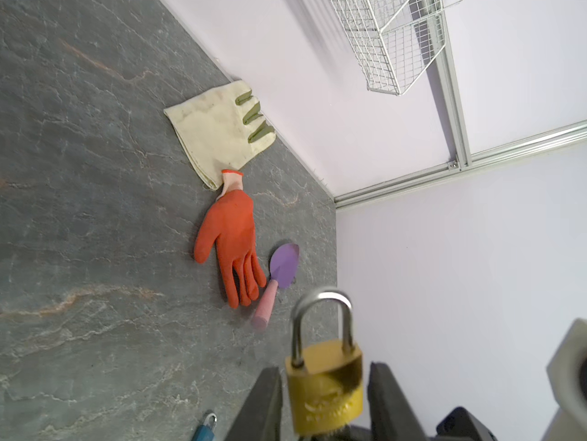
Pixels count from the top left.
Q1. Determine the displacement, expressed in the gripper frame, that brings the fingertips to the small brass padlock at <323, 390>.
A1. right by 0.002m, down by 0.000m, back by 0.001m

Q2. Does the orange rubber glove at <231, 234> lie left or right of the jaws?
A2. left

Q3. Given the gripper's current pointing direction, how far ahead of the fingertips is the orange rubber glove at <231, 234>?
A3. about 0.354m

